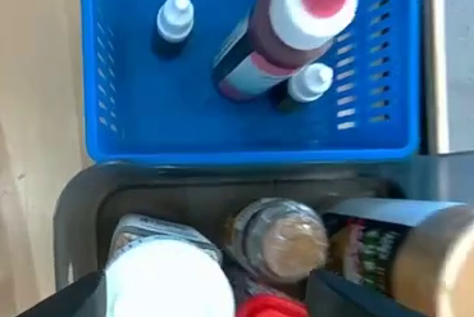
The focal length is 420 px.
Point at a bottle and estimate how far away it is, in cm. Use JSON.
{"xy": [174, 17], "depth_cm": 18.8}
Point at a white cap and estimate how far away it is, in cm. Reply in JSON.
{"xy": [169, 309], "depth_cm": 12.9}
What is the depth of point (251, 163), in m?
0.187
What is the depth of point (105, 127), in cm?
19.2
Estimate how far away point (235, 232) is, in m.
0.209
